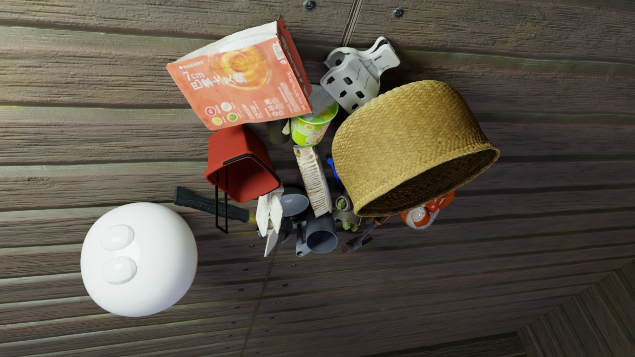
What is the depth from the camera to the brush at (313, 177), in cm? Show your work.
Edges: (299, 145), (320, 216)
Actual size across the view ≈ 18.2 cm
Apparent size = √((320 - 299)² + (216 - 145)²) = 74 px
Focal length ≈ 460 px
Distance = focal length · actual size / apparent size = 460 · 18.2 / 74 = 113.1 cm
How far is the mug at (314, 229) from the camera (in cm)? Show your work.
Edges: (311, 208), (311, 251)
Actual size across the view ≈ 11.9 cm
Apparent size = 251 - 208 = 43 px
Distance = focal length · actual size / apparent size = 460 · 11.9 / 43 = 127.3 cm
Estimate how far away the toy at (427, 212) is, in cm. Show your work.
Edges: (400, 217), (454, 193)
Actual size across the view ≈ 17.0 cm
Apparent size = √((454 - 400)² + (217 - 193)²) = 59 px
Distance = focal length · actual size / apparent size = 460 · 17.0 / 59 = 132.5 cm
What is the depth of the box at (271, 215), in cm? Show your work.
Edges: (270, 191), (267, 256)
Actual size across the view ≈ 15.2 cm
Apparent size = √((270 - 267)² + (256 - 191)²) = 65 px
Distance = focal length · actual size / apparent size = 460 · 15.2 / 65 = 107.6 cm
